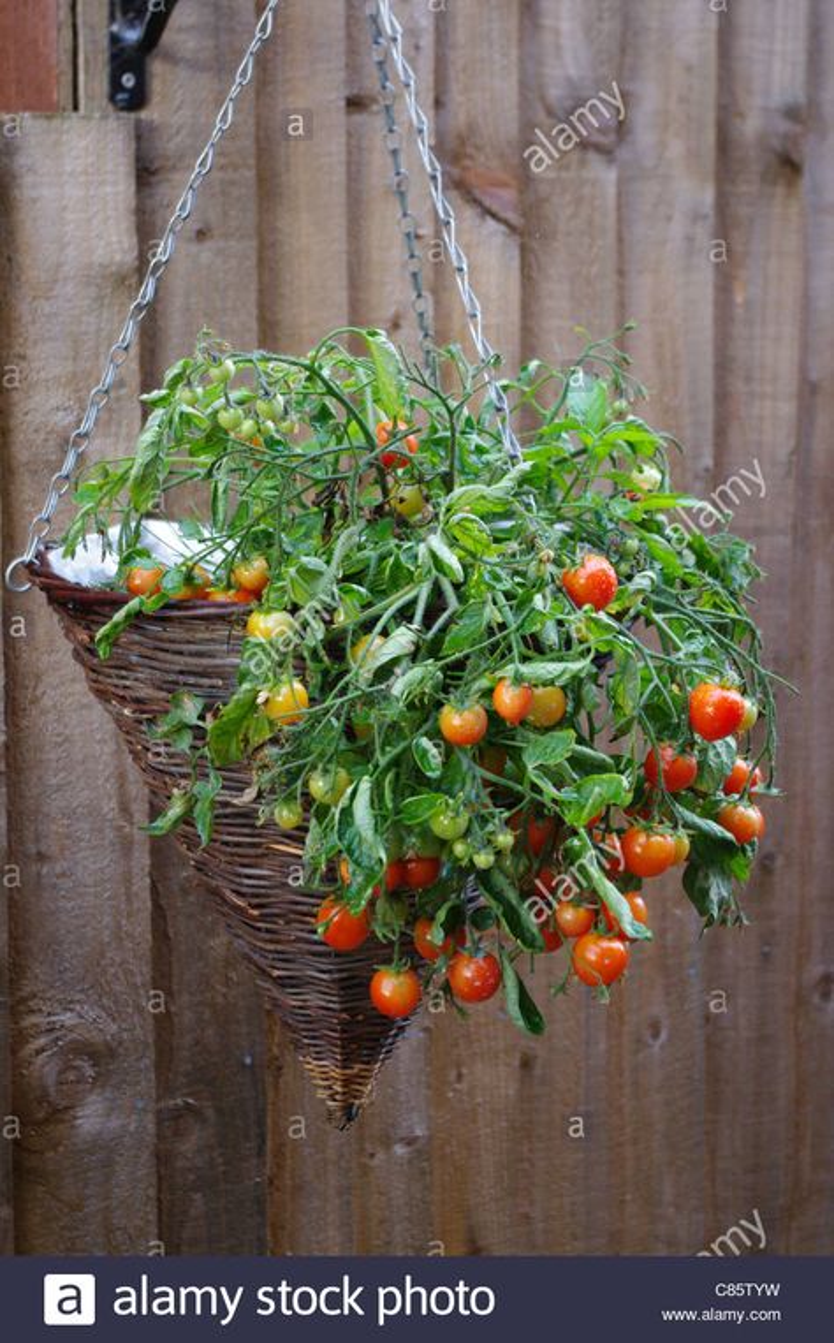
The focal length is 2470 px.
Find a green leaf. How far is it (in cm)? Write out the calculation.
Pixel: (511, 909)
Edges: (484, 872), (539, 949)
Size in the image = sqrt((539 - 484)^2 + (949 - 872)^2) = 95 px
Real size ≈ 5.1 cm
Distance from the camera = focal length * real size / size in the image = 2470 * 5.1 / 95 = 132.6 cm
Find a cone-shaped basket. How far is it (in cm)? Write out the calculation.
Pixel: (234, 842)
Edges: (44, 562), (366, 1095)
Size in the image = sqrt((366 - 44)^2 + (1095 - 562)^2) = 623 px
Real size ≈ 36.6 cm
Distance from the camera = focal length * real size / size in the image = 2470 * 36.6 / 623 = 145.1 cm
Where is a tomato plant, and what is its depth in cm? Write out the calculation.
Pixel: (449, 650)
Edges: (175, 365), (718, 919)
Size in the image = sqrt((718 - 175)^2 + (919 - 365)^2) = 776 px
Real size ≈ 43.7 cm
Distance from the camera = focal length * real size / size in the image = 2470 * 43.7 / 776 = 139.1 cm
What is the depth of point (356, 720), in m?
1.35
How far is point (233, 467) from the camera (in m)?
1.50
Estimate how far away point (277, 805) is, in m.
1.37
